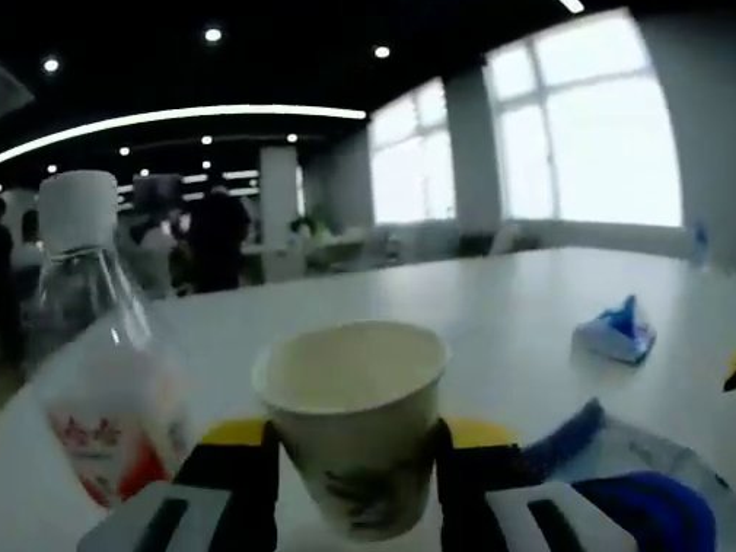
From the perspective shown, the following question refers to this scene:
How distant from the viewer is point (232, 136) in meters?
4.335

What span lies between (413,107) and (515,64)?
1.576 metres

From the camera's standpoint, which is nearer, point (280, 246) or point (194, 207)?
point (194, 207)

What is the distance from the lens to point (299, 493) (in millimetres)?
147

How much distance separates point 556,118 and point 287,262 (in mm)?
2855

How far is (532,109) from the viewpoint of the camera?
7.127 ft

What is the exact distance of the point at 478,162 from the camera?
2814mm

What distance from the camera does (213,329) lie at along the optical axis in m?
0.460

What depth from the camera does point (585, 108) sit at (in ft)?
5.686

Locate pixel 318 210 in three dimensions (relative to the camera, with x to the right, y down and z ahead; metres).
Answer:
(-0.933, -1.251, 5.749)

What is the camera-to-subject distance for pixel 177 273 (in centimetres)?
203.2

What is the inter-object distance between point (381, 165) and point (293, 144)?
2.093 meters

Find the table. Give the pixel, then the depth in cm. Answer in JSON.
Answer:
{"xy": [488, 310], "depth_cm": 49.8}

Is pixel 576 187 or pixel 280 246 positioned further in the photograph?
pixel 280 246

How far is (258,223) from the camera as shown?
5493mm

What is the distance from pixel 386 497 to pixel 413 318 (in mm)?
411

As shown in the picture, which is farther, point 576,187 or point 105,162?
point 105,162

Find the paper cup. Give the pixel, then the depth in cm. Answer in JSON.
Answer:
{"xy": [351, 415], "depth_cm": 7.3}

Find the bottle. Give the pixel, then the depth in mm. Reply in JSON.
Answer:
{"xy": [95, 369], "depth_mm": 60}

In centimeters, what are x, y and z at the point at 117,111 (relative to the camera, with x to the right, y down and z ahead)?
(-308.5, -211.5, 248.6)
